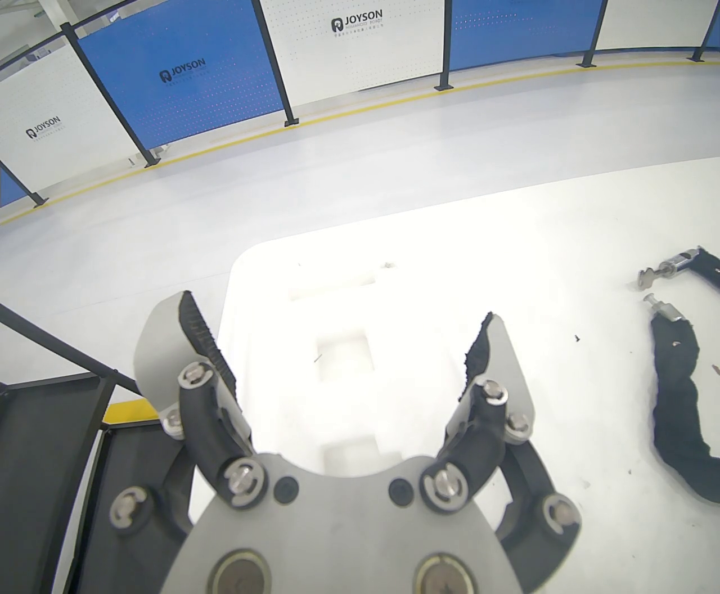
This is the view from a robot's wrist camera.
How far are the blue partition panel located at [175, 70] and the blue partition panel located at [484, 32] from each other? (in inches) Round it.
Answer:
98 inches
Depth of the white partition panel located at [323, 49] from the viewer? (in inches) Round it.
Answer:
78 inches
